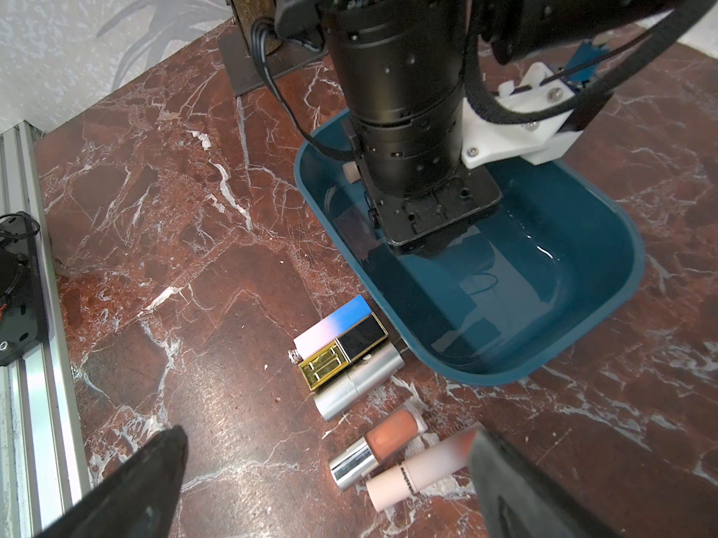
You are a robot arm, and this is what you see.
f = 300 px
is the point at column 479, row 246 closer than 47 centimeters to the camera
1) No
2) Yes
2
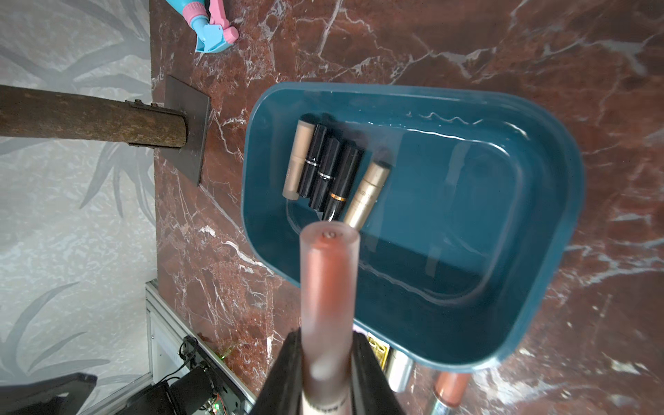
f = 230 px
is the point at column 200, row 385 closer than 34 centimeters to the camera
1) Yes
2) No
2
